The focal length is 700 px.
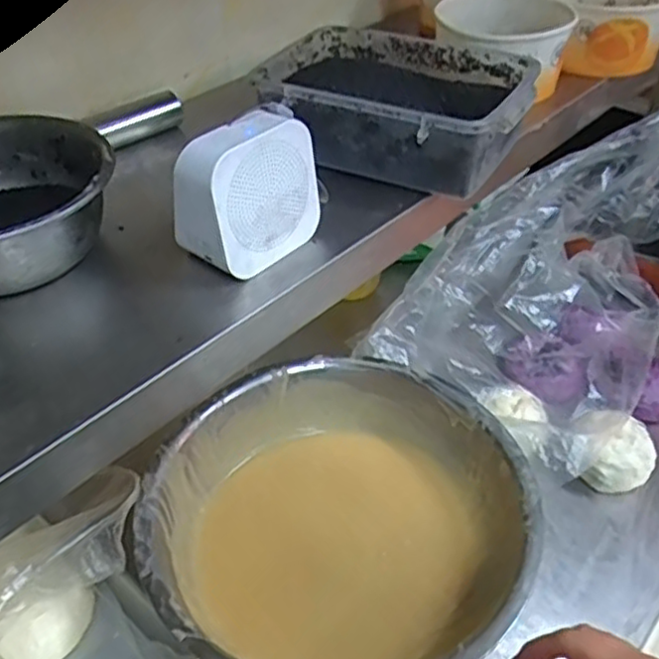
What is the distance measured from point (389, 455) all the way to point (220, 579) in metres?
0.20

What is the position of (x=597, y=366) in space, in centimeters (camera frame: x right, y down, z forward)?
(28.5, 4.0, 74.1)

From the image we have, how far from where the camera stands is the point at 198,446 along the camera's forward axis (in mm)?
651

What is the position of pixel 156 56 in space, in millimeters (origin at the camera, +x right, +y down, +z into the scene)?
(-174, -274, 700)

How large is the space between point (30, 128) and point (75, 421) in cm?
26.4

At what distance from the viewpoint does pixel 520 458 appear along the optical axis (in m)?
0.60

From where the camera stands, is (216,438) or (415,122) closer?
(415,122)

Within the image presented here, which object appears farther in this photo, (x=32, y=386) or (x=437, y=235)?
(x=437, y=235)

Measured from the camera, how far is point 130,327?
459 mm

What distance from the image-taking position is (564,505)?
0.68 meters

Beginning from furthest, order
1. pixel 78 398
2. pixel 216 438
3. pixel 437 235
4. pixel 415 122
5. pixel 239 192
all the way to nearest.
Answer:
pixel 437 235 > pixel 216 438 > pixel 415 122 > pixel 239 192 > pixel 78 398

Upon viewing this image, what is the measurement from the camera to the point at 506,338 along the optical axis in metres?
0.77

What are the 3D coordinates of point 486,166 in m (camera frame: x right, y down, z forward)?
(0.122, -0.127, 0.542)

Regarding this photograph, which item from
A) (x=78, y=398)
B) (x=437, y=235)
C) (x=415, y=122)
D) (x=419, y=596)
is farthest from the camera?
(x=437, y=235)

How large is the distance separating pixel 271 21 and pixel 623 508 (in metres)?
0.63

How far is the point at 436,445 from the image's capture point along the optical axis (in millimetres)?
682

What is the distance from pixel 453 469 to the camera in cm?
66.9

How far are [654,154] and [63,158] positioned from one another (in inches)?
31.71

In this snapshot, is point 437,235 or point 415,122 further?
point 437,235

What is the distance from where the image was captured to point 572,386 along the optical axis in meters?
0.76

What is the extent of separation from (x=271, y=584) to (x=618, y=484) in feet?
1.12

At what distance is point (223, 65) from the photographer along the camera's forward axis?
2.410 ft

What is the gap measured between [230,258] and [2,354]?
0.509 ft
